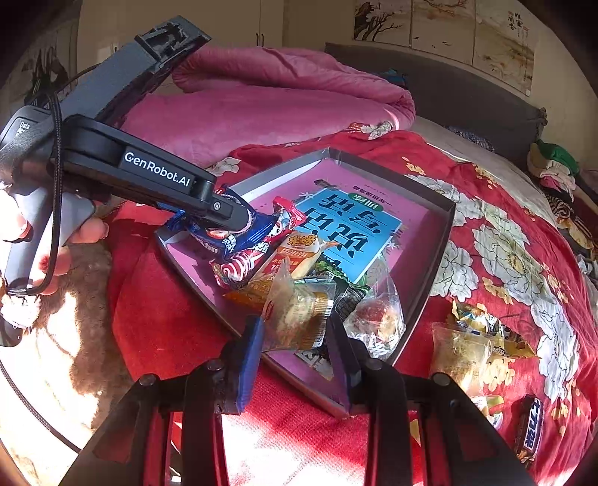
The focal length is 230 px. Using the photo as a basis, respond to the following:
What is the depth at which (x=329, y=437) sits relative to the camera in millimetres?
112

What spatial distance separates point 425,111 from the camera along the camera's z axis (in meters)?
1.394

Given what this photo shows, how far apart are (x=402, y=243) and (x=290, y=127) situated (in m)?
0.334

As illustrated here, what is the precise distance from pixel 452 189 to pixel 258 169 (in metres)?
0.362

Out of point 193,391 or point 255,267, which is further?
point 255,267

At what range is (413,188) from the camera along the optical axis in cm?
29.1

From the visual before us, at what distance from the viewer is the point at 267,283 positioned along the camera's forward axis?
0.525 ft

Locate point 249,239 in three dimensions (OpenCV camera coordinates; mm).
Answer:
(-37, -17, 176)

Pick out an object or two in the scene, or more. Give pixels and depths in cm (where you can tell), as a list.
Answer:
- shallow grey box (445, 239): 20.9 cm
- clear-wrapped yellow pastry packet (299, 314)
- red sweet (374, 314): 12.9 cm
- dark chocolate bar (529, 430)
- blue cookie packet (232, 239): 16.7 cm
- orange rice-cracker packet (295, 251): 18.2 cm

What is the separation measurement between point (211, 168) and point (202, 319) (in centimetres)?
30.8

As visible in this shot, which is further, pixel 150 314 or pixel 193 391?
pixel 150 314

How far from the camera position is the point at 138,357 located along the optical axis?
14.8 centimetres

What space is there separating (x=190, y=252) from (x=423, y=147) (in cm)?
62.7

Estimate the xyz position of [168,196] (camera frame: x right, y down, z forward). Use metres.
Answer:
(-0.056, -0.028, 0.086)

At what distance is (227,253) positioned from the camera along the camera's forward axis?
0.171 meters

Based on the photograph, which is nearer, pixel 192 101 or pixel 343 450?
pixel 343 450

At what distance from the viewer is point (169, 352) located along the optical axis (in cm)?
14.7

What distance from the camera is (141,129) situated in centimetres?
26.2
